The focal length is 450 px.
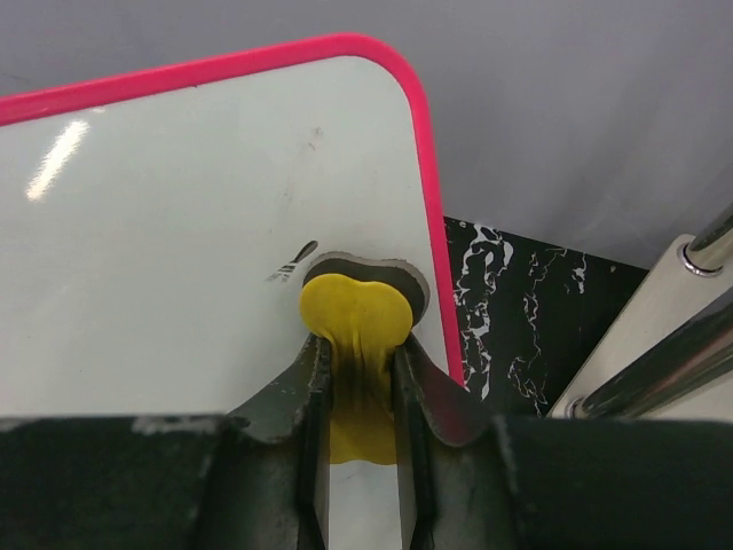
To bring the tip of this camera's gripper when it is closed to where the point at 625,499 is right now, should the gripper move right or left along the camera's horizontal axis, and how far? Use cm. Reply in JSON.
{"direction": "right", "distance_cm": 1.9}

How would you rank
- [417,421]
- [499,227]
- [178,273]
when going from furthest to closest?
[499,227], [178,273], [417,421]

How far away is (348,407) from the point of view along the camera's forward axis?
0.427 feet

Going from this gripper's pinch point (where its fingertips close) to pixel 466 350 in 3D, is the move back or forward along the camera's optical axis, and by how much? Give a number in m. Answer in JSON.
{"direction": "forward", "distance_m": 0.195}

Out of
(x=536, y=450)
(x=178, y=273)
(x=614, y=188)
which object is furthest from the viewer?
(x=614, y=188)

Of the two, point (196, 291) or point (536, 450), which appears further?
point (196, 291)

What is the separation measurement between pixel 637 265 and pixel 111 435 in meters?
0.44

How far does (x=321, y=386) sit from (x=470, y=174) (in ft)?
0.99

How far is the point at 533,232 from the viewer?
0.40m

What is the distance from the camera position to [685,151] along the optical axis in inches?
11.57

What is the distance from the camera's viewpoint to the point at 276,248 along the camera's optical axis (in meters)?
0.15

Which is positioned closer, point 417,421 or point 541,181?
point 417,421

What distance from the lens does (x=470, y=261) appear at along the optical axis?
38.9 centimetres

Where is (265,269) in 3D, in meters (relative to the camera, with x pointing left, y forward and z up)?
(0.036, 0.153, 0.003)

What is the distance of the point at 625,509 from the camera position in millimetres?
29

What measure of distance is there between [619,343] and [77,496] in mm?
307

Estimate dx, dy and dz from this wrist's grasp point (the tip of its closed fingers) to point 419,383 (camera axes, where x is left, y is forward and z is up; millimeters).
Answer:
(-13, -49, -4)

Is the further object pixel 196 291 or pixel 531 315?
pixel 531 315

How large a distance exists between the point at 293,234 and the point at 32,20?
404 millimetres

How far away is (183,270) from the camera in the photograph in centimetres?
15.0

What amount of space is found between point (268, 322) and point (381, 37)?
0.751 feet

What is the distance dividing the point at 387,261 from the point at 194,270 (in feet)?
0.22

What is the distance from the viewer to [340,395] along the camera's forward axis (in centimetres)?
12.9

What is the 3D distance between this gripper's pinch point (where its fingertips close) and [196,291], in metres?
0.06

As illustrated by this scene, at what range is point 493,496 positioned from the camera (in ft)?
0.12

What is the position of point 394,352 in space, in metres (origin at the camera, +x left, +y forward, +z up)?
(-0.006, 0.124, -0.020)

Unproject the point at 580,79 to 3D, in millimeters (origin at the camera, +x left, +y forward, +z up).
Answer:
(-131, 278, 125)
